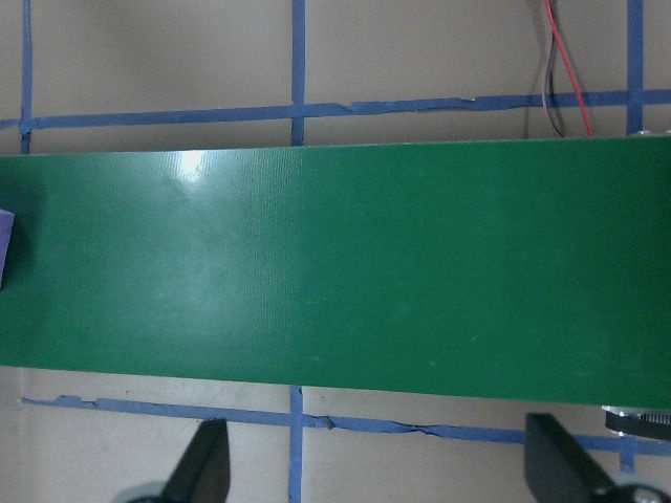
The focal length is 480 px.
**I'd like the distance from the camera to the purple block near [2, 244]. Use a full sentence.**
The estimated depth of the purple block near [2, 244] from the camera is 34.1cm.

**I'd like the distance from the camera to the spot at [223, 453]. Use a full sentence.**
The estimated depth of the spot at [223, 453] from the camera is 14.0cm.

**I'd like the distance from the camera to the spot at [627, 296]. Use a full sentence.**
The estimated depth of the spot at [627, 296] from the camera is 27.3cm.

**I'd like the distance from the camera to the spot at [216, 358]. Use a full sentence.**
The estimated depth of the spot at [216, 358] from the camera is 31.5cm.

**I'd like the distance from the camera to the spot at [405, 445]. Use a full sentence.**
The estimated depth of the spot at [405, 445] from the camera is 36.5cm.

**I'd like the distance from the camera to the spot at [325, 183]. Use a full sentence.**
The estimated depth of the spot at [325, 183] from the camera is 30.2cm.

